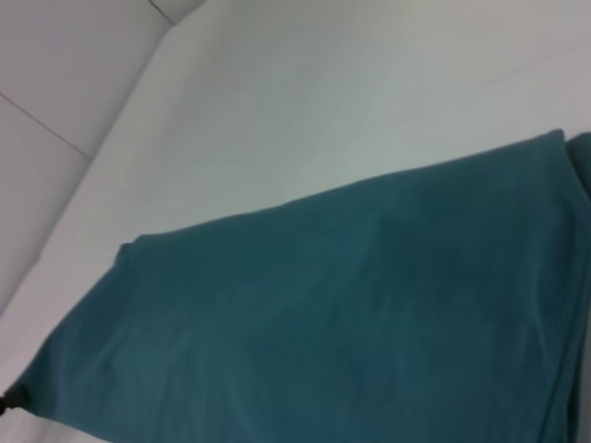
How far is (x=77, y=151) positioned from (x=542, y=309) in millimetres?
944

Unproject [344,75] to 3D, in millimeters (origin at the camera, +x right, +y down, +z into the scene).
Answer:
(43, -145, 546)

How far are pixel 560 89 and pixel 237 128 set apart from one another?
387 mm

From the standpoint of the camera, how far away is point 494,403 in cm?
25.4

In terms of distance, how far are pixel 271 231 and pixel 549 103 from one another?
23.1 cm

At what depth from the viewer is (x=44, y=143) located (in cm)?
98.8

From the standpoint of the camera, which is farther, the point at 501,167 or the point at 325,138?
the point at 325,138

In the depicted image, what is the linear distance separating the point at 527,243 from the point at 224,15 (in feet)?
2.687

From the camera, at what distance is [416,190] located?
14.70 inches

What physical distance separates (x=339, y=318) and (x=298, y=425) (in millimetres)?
68

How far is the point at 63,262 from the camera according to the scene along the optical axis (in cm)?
82.0

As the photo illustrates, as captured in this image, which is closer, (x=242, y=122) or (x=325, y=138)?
(x=325, y=138)

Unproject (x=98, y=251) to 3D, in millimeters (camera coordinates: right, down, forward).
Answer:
(-268, 36, 746)

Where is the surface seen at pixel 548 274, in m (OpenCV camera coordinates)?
(0.120, 0.024, 0.272)

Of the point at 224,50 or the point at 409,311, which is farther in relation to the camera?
the point at 224,50

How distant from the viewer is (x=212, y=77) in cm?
83.1

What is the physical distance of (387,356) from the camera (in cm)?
31.0

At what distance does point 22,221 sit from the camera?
94.1cm

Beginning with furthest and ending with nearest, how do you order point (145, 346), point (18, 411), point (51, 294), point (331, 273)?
1. point (51, 294)
2. point (18, 411)
3. point (145, 346)
4. point (331, 273)

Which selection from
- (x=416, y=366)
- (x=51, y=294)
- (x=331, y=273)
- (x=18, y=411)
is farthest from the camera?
(x=51, y=294)

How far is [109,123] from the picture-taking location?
1.089m

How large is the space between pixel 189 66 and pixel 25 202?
1.176 feet

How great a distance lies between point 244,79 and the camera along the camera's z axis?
732mm
